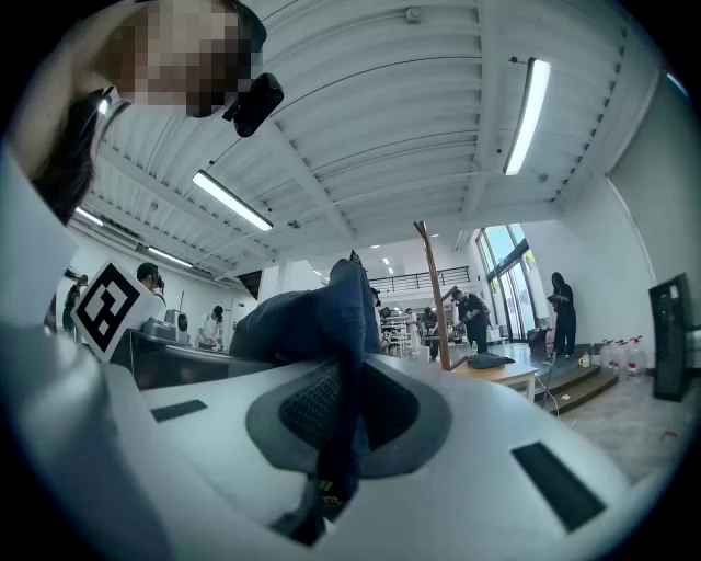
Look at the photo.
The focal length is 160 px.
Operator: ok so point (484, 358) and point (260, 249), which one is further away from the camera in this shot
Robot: point (260, 249)
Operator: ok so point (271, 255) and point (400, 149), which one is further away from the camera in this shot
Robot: point (271, 255)
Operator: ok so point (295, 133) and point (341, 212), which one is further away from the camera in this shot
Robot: point (341, 212)
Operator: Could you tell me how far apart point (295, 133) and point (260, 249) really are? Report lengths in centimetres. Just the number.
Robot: 262
